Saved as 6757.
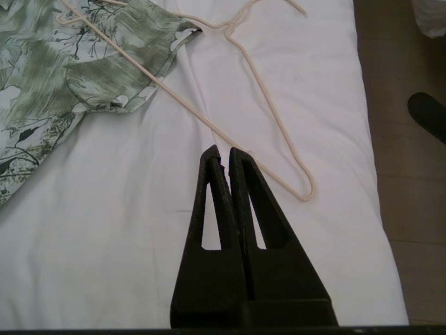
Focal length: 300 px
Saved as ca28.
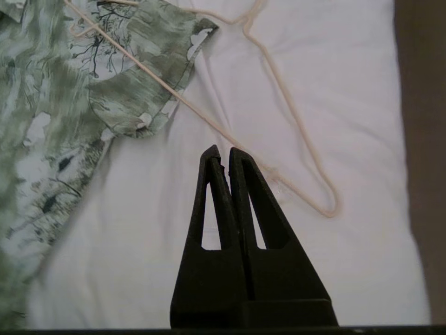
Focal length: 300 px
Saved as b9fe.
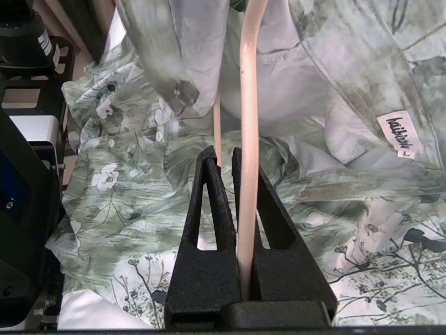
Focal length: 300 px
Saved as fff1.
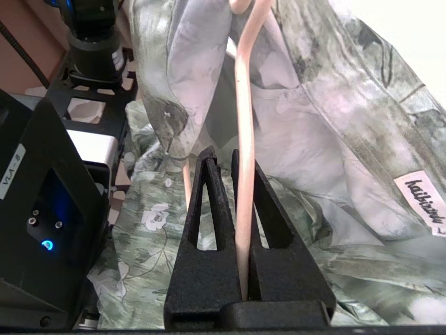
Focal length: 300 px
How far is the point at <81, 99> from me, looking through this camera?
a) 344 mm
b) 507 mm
b
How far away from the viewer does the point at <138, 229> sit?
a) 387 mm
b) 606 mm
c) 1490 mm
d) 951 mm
a
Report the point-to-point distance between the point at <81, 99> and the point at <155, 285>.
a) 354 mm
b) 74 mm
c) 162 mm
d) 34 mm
a
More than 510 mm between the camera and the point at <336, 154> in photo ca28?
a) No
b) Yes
a
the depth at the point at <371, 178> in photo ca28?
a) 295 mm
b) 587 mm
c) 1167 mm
a
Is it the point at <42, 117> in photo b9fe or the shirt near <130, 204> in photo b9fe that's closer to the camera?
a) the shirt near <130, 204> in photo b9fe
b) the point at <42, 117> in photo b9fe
a
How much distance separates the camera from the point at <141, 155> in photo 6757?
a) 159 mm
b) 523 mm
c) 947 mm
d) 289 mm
d
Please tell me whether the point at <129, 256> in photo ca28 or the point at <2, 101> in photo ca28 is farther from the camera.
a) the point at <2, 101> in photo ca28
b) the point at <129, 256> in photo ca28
a
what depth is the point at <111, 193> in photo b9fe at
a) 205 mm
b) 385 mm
b
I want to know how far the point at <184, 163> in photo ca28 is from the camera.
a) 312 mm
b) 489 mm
a
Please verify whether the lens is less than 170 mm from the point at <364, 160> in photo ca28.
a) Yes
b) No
b
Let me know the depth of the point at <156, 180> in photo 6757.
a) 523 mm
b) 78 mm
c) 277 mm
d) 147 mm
c
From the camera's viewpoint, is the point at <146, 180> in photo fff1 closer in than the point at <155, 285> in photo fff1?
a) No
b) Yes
a
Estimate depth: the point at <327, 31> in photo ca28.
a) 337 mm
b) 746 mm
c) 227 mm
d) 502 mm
a
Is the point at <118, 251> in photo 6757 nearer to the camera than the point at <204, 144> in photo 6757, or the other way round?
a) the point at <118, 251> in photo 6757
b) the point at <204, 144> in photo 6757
a
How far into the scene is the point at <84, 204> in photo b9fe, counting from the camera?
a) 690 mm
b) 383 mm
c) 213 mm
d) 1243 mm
b
